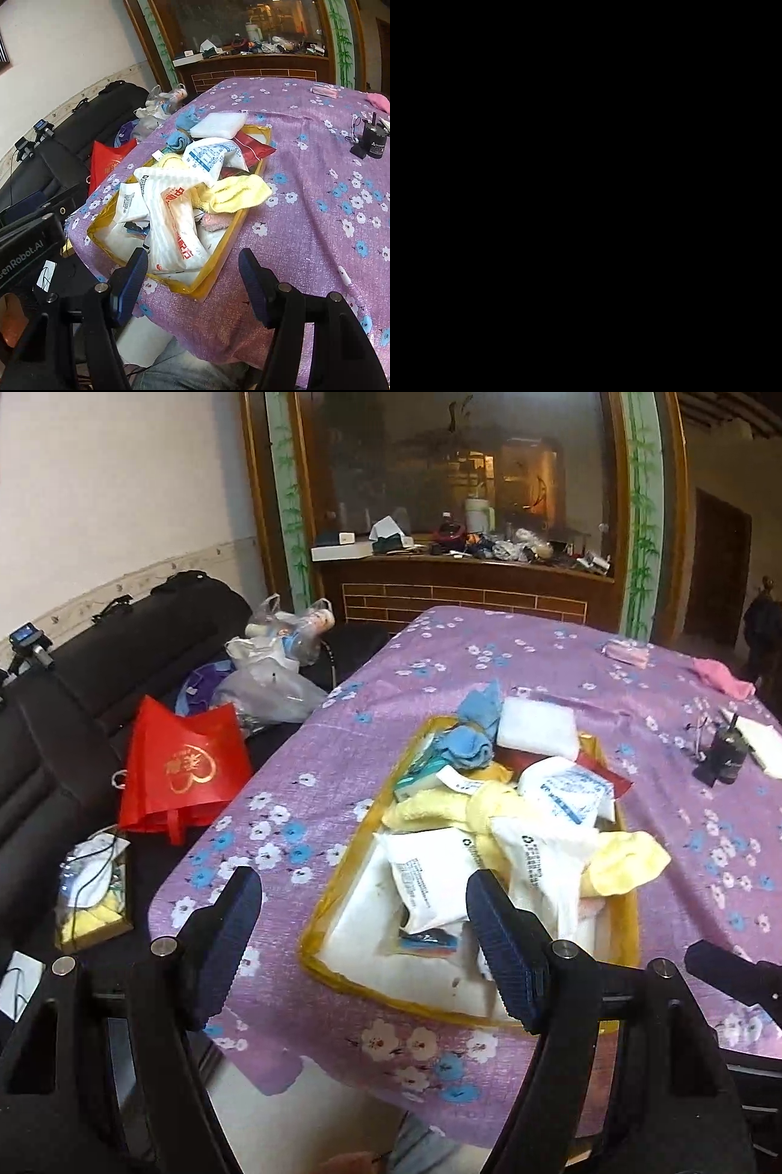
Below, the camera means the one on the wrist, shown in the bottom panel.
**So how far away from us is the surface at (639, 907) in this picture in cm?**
23.4

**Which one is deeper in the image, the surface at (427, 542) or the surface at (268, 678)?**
surface at (427, 542)

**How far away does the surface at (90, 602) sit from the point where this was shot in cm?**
82.1

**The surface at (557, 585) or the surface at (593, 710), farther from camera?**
surface at (557, 585)

